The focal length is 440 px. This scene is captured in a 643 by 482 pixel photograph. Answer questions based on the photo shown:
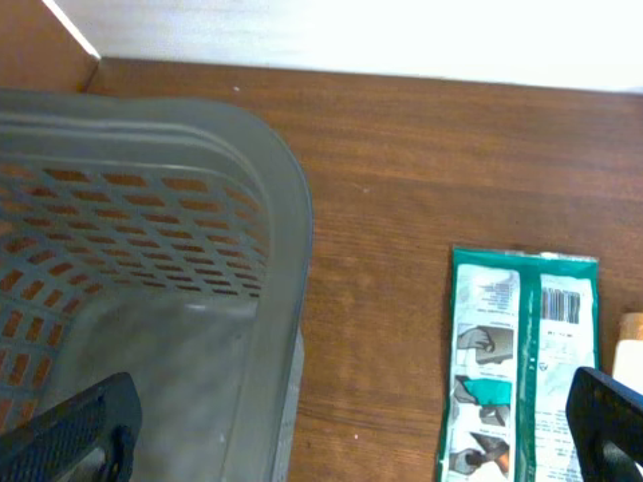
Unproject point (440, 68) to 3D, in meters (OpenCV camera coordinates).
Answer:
(0.149, -0.216, 0.534)

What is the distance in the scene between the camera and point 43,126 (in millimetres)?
219

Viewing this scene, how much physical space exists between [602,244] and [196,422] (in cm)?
44.3

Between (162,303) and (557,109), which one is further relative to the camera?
(557,109)

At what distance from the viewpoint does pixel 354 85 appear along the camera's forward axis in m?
0.559

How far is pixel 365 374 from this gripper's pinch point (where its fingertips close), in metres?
0.343

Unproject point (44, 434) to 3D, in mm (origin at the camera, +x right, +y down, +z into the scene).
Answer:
(-43, 30, 71)

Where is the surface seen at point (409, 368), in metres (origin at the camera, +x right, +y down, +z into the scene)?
(0.086, 0.125, 0.418)

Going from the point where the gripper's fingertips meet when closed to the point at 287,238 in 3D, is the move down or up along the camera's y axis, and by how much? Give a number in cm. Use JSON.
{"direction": "up", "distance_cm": 3.5}

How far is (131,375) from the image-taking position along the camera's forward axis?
16.66 inches

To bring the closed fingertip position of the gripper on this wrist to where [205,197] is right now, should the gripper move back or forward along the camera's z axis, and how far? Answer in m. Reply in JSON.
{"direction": "forward", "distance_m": 0.153}

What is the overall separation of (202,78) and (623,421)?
616 mm

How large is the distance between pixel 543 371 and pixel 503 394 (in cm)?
4.4

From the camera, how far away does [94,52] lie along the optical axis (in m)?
0.630

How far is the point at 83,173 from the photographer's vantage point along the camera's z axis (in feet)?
0.878

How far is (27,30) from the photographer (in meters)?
0.534

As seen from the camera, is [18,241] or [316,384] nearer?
[18,241]

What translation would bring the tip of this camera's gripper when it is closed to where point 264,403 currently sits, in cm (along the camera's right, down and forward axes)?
(-2.5, 2.0, 5.1)

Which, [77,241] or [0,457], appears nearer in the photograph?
[0,457]

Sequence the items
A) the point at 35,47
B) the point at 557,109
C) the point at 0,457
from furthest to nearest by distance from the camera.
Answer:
the point at 35,47
the point at 557,109
the point at 0,457

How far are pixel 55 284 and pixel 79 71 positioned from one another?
0.354 metres

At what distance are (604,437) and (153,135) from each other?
20.2 centimetres

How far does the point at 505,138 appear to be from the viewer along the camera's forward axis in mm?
501

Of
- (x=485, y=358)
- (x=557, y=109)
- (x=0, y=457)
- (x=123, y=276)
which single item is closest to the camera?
(x=0, y=457)

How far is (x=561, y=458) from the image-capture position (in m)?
0.357

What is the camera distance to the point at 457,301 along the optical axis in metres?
0.424

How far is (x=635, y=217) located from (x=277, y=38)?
0.464 meters
